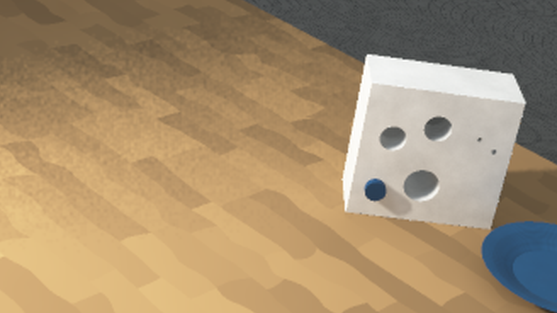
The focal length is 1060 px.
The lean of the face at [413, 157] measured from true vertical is 0 degrees.
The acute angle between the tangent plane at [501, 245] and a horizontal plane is 21 degrees.
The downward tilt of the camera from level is 29 degrees.
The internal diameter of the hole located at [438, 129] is 3 centimeters.
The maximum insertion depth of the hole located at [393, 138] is 3 centimeters.
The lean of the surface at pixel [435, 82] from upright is 89 degrees.
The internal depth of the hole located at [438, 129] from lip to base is 4 centimeters.
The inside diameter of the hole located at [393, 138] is 3 centimeters.
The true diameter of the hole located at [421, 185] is 4 centimeters.
